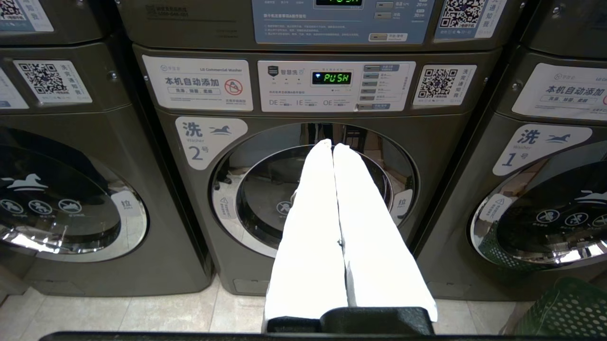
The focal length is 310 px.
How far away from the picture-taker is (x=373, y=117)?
620 mm

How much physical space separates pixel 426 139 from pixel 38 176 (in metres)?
0.914

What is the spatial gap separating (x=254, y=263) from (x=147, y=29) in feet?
2.432

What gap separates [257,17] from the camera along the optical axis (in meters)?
0.476

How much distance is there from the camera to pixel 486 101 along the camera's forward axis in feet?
2.146

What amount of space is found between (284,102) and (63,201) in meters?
0.663

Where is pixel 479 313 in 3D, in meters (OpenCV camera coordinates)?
(0.666, 0.534, 1.173)

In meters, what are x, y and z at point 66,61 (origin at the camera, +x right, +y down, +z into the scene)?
(-0.414, -0.195, 0.536)

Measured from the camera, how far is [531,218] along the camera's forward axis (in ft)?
2.713

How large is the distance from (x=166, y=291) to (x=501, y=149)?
1.184 m

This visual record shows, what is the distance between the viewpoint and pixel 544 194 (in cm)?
76.4

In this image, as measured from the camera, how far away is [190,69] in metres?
0.542

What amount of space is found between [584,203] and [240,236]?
91.0 cm

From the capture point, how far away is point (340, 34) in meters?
0.496

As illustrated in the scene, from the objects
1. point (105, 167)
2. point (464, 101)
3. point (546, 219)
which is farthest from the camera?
point (546, 219)

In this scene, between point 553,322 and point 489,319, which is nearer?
point 553,322

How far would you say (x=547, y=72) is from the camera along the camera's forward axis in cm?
55.0

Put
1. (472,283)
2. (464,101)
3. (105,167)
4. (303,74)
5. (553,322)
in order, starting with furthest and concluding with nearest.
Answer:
(472,283), (553,322), (105,167), (464,101), (303,74)

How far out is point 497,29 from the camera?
51.4 centimetres

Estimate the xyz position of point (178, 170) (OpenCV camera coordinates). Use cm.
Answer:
(-33.6, -0.8, 82.9)

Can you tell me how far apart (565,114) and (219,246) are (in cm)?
91.9
